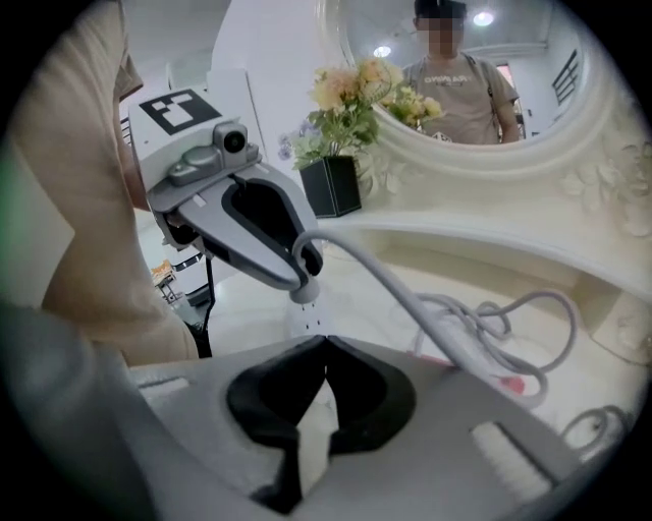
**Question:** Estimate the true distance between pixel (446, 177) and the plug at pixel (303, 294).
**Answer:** 11.4 inches.

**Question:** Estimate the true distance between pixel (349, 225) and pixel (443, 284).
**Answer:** 7.1 inches.

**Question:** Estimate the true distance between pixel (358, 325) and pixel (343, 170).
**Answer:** 11.6 inches.

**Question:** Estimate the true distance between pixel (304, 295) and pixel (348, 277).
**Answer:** 6.9 inches.

